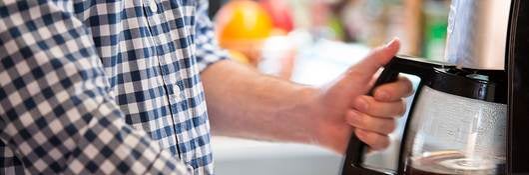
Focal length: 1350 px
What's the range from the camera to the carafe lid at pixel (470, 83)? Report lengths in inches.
74.2 inches from the camera.
